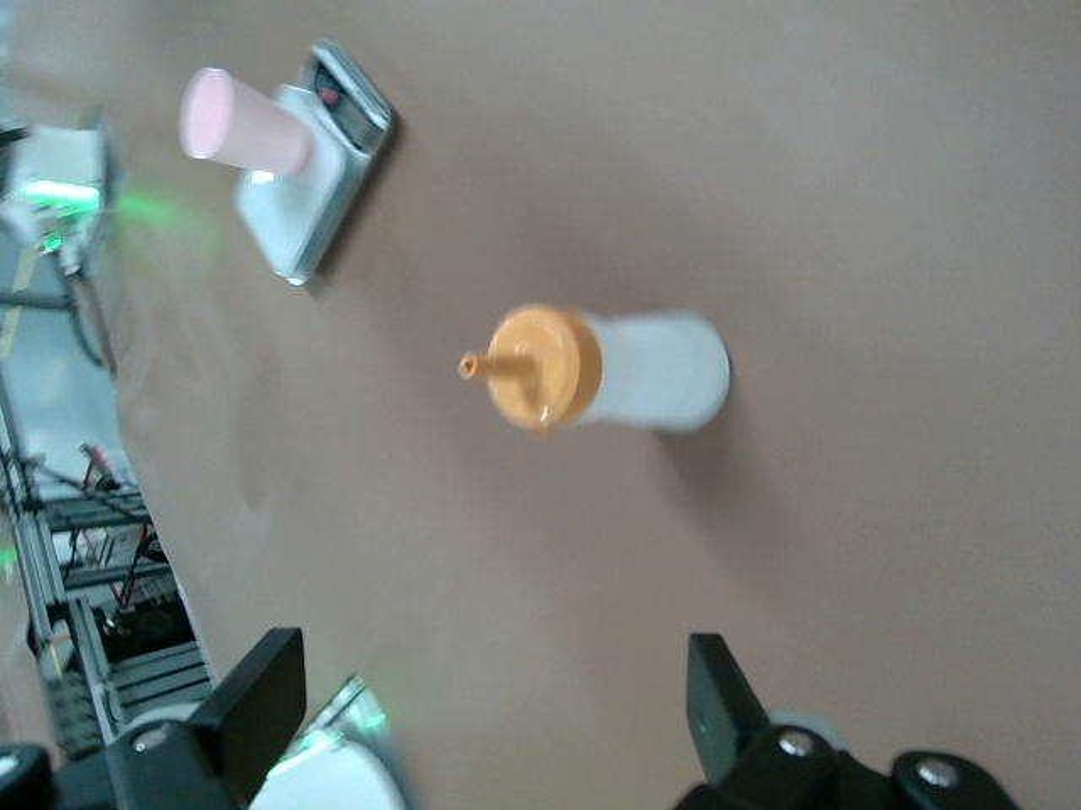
**How much jaw opening does the pink cup at (230, 125) require?
1. 2.6 inches 2. 4.4 inches 3. 7.3 inches**
1

**Let me know the depth of the pink cup at (230, 125).
1. 8.4 inches 2. 21.4 inches 3. 13.4 inches**
2

